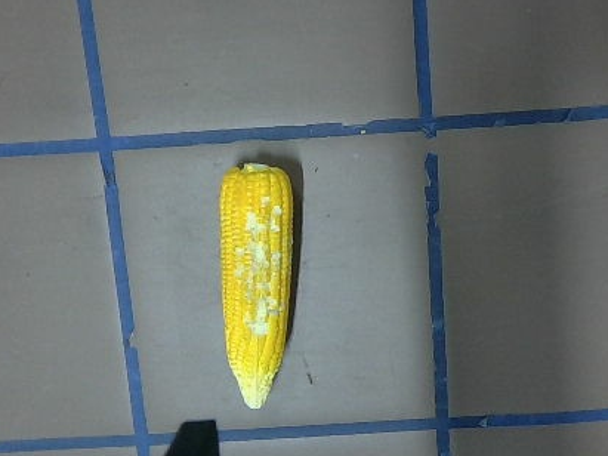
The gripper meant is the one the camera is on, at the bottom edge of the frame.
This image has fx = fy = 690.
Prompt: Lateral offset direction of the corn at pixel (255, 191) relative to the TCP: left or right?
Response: Left.

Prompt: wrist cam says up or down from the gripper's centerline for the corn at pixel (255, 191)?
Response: Up.

